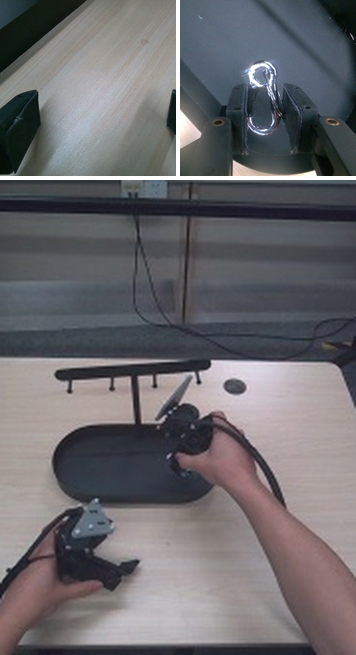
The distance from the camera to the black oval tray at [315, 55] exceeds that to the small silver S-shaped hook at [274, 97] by 4.9 cm.
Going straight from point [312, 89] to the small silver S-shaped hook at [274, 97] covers 6.2 cm.
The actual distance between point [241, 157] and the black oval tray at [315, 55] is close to 11.0 cm.
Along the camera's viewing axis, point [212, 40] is 14.1 cm out.
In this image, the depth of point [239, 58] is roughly 14.5 cm.
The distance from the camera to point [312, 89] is 15.2 cm.
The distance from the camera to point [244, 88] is 9.7 cm.
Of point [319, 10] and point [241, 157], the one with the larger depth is point [319, 10].
